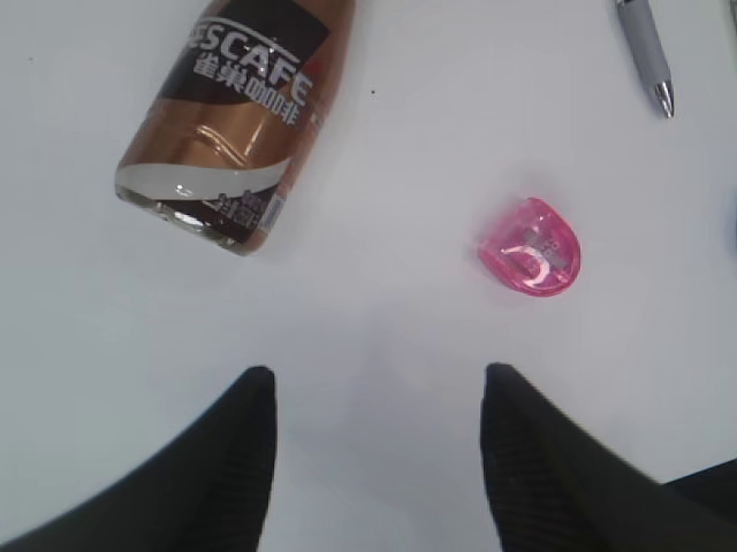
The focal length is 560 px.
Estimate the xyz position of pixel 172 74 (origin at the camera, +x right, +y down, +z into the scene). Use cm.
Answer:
(-6.9, -6.4, 19.8)

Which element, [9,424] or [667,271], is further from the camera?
[667,271]

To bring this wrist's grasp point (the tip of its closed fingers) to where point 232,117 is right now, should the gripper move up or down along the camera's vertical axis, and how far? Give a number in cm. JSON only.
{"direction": "up", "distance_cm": 7.8}

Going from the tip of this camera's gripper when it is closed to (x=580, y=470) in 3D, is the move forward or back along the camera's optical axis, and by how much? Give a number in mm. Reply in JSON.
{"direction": "back", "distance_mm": 42}

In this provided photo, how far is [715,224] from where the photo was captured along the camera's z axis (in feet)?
0.89

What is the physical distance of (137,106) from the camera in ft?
0.80

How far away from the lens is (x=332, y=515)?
262 millimetres

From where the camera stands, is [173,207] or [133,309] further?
[133,309]

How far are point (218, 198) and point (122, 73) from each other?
0.10 m

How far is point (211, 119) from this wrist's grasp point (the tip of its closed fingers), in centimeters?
11.6

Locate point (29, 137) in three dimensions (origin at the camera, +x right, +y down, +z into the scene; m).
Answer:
(-0.142, -0.050, 0.239)

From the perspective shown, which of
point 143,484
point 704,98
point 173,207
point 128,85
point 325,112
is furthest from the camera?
point 704,98

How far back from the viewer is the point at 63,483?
0.25m

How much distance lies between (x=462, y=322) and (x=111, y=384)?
158mm

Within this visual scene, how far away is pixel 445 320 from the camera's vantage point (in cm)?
26.1

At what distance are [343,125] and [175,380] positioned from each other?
0.14 metres

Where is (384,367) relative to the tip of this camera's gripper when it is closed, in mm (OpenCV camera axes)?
(4, 19, 139)

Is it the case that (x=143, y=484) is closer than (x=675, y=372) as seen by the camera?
Yes

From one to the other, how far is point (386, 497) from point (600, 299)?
0.447 ft

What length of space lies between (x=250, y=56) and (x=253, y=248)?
0.218 ft

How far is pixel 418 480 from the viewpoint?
0.27 m

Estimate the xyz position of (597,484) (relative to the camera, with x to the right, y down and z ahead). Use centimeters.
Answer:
(3.0, 3.0, 7.5)

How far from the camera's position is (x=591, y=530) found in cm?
6.5

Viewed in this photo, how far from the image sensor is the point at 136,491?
0.07 meters

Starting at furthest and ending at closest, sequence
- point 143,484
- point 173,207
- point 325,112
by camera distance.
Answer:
point 325,112 → point 173,207 → point 143,484

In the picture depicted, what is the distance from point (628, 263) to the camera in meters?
0.27

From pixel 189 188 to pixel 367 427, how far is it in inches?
5.45
